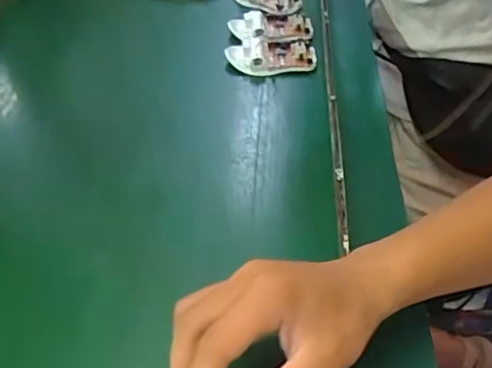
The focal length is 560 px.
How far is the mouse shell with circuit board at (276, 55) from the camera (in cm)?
61.5
